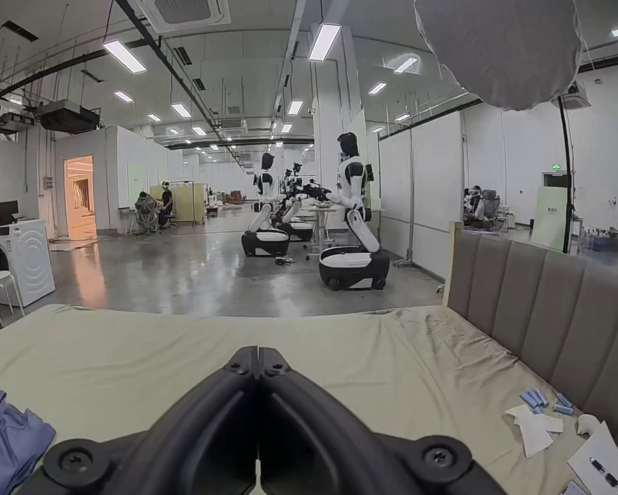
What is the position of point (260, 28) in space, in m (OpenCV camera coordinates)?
(-0.916, -5.462, 5.042)

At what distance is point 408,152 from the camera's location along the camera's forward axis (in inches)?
131.37

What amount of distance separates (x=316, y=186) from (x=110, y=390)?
2.206m

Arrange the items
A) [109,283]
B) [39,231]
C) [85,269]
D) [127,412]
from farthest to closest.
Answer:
[85,269], [109,283], [39,231], [127,412]

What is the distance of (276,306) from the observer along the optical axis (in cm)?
231.9

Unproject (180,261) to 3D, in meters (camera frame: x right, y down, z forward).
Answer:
(-1.993, 0.226, 3.773)

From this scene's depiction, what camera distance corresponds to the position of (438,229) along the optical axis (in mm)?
2856

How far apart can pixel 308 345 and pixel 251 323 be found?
0.882 ft

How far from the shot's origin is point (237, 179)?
775.7cm

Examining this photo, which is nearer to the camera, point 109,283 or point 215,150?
point 109,283

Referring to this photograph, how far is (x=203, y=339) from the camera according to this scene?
32.79 inches

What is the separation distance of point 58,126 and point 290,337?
7.797 metres

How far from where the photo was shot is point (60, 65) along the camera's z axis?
247.2 centimetres

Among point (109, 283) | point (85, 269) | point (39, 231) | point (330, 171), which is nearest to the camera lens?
point (39, 231)

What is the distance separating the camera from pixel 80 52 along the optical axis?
3394 millimetres

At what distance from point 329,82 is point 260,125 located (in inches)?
135.08

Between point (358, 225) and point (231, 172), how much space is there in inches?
241.60

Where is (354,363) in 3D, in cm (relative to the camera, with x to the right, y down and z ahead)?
(14.7, 34.7, 75.4)

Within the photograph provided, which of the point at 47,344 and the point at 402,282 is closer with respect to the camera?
the point at 47,344

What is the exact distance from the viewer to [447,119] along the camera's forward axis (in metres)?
2.398

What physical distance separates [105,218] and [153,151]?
2.670 m

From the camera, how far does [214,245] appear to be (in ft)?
16.191
